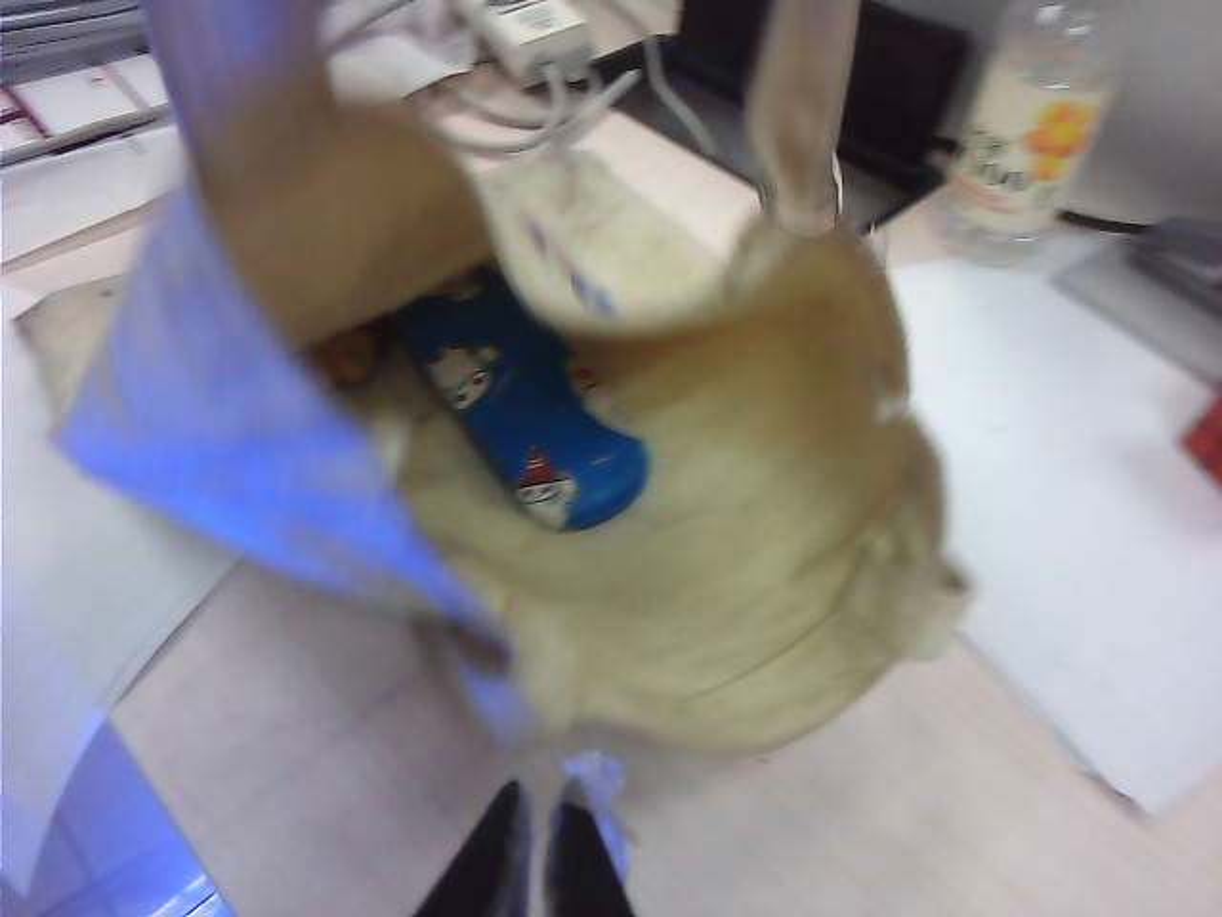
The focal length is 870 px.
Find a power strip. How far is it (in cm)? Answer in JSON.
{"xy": [527, 33], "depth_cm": 58.4}
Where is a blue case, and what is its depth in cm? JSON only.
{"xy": [575, 472], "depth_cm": 34.6}
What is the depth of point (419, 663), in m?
0.333
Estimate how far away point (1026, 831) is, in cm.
30.3
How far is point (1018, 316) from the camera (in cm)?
48.8
